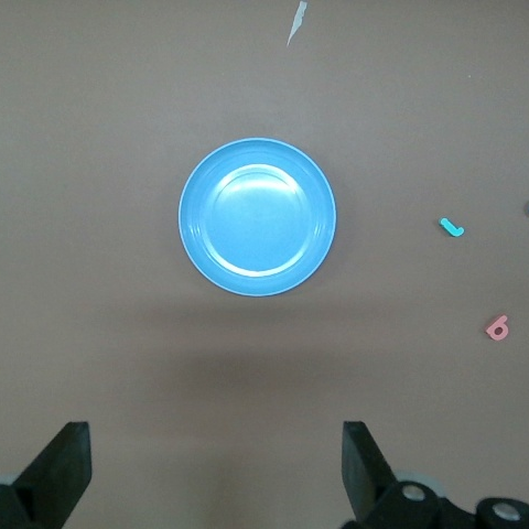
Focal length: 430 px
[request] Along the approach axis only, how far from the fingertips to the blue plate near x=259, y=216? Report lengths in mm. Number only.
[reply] 398
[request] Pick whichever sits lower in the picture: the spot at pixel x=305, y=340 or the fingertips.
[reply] The fingertips
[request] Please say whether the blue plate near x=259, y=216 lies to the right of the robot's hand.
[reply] Yes
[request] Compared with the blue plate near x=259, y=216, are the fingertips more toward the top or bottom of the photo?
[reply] Bottom
